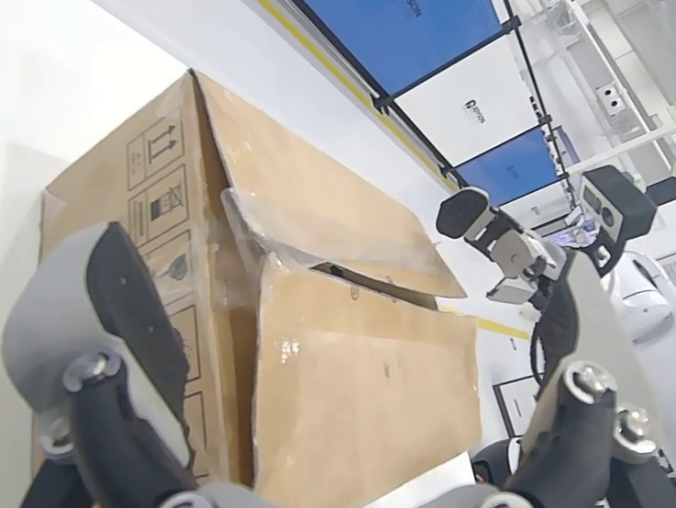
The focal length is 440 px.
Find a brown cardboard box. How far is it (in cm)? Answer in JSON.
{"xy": [298, 284], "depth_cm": 21.5}
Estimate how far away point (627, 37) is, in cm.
645.2
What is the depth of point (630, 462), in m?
0.073
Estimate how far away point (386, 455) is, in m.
0.258
